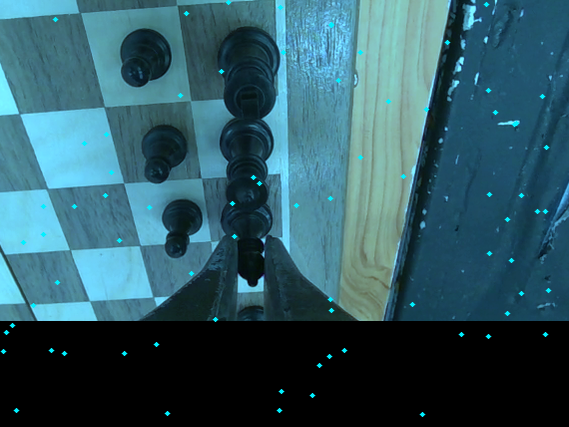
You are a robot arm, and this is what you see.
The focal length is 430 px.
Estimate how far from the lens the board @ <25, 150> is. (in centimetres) roughly 15.0 cm
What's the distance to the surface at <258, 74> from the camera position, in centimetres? roughly 10.9 cm
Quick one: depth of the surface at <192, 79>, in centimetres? roughly 14.4 cm
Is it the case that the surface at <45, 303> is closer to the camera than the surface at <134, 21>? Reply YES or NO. NO
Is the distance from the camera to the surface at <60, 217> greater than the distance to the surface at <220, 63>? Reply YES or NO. YES
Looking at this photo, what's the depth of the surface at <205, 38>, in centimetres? roughly 13.8 cm
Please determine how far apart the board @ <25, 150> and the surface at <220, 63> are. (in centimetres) roughly 7.9 cm
